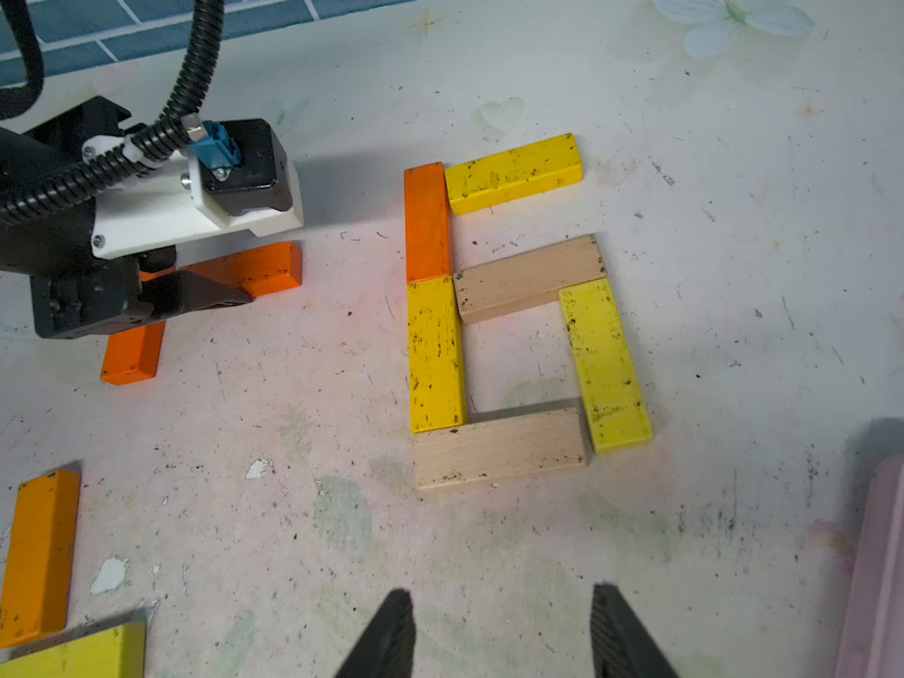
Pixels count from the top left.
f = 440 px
(1) Sighting down the gripper, is the yellow bar at (516, 173) within 1 inch of that line? Reply YES or NO.
Solution: NO.
(2) In the wrist view, how should the gripper be shifted to sit in line with the yellow-green bar at (79, 671), in inches? Use signs: + is right and up.
Solution: [-8.4, -5.9]
(3) Tell the distance of the fingers tips to the orange bar at (45, 520). (Unit: inches)
Solution: 12.6
(4) If I'm looking through this camera, how far away is the yellow bar at (516, 173), in inches?
Solution: 11.6
